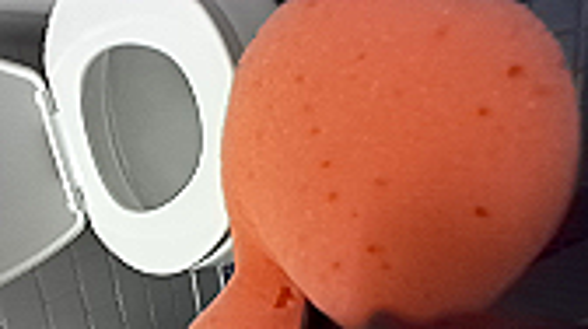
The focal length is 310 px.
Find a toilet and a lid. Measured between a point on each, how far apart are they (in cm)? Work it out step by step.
Toilet: at (127, 166), depth ≈ 51.6 cm
Lid: at (40, 225), depth ≈ 48.9 cm
Offset in the image plane ≈ 16.1 cm
Depth offset = 51.6 - 48.9 = 2.7 cm
Total distance = √(offset in the image plane² + depth offset²) = √(16.1² + 2.7²) = 16.3 cm
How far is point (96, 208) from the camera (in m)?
0.479
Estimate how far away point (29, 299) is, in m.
0.704
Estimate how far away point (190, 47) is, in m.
0.210
